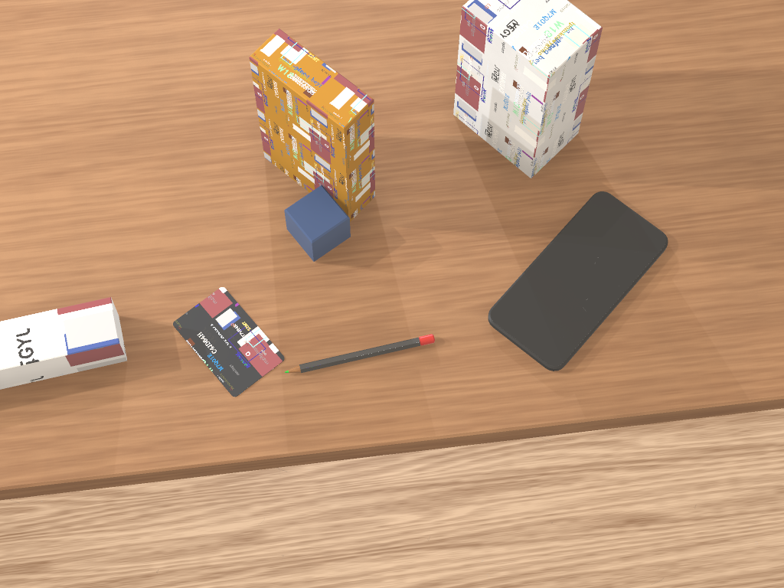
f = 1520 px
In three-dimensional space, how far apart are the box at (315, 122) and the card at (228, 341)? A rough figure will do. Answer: 0.2 meters.
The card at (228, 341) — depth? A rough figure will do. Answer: 1.3 meters.
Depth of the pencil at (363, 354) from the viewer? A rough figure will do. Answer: 1.3 meters.
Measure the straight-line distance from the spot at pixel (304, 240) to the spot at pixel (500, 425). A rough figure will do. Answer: 0.2 meters.
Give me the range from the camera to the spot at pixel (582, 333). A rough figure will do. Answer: 1.3 meters.
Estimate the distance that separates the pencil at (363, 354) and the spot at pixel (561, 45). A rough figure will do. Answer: 0.3 meters.
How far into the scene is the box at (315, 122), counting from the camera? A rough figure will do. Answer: 1.2 meters.
